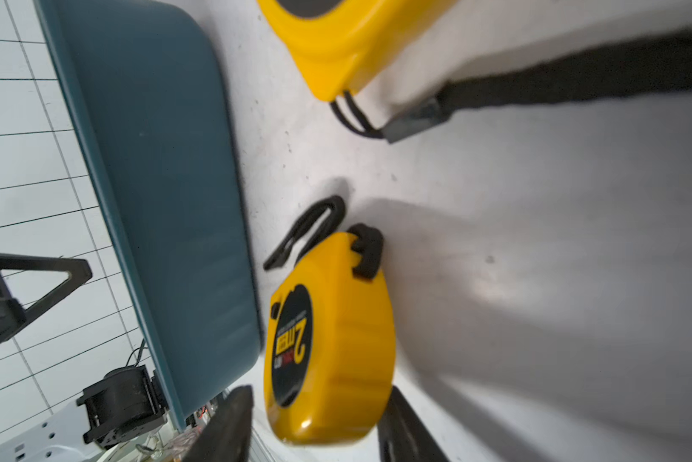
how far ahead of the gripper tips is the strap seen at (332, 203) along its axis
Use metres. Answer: 0.035 metres
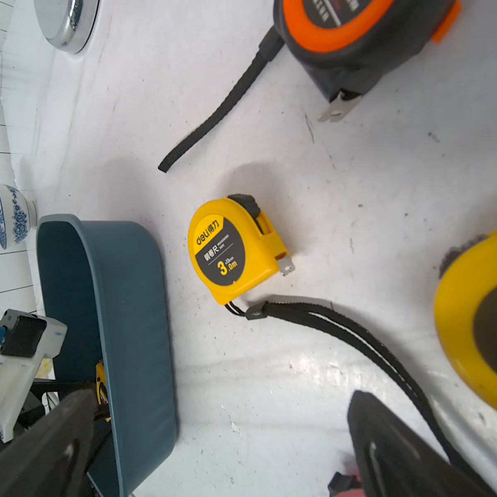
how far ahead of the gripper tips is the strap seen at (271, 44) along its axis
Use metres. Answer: 0.109 metres
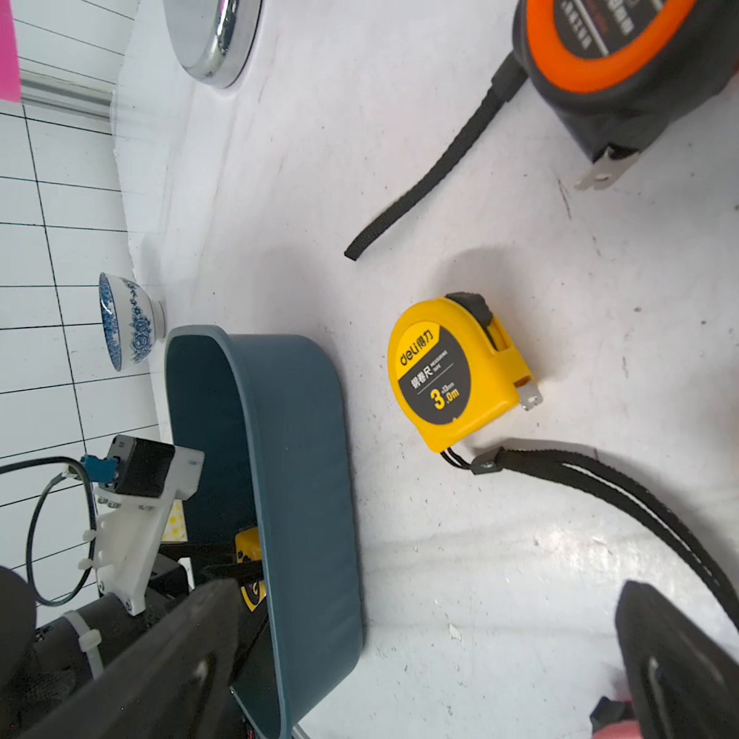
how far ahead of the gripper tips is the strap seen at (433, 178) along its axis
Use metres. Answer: 0.135 metres
